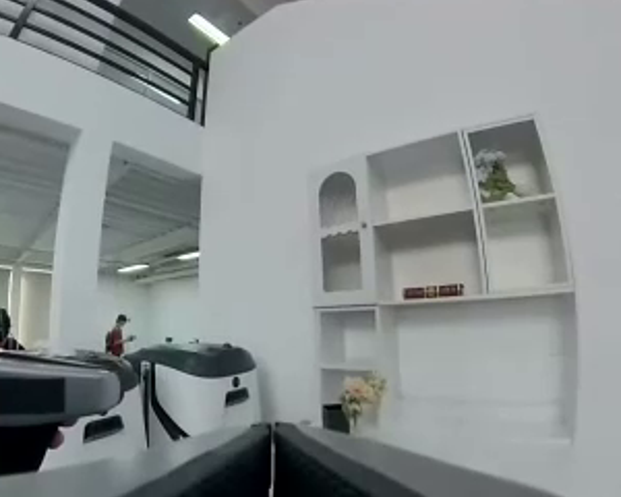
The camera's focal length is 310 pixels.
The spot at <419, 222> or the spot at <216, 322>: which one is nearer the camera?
The spot at <419, 222>.
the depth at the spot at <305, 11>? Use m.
About 2.15 m.
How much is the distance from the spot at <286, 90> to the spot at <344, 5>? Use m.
About 0.76 m.
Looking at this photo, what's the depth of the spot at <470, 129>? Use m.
About 1.15 m.
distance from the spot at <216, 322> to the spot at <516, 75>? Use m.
About 2.25 m.
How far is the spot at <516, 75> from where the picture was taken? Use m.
About 1.27 m.
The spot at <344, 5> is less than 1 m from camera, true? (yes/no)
No.
